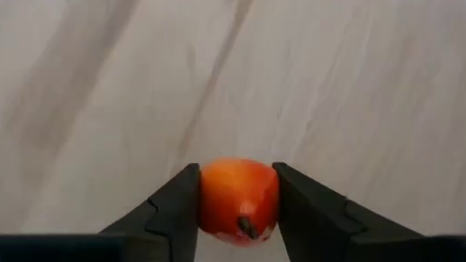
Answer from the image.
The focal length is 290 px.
> How far the fingers are from the small orange fruit?
2.5 centimetres
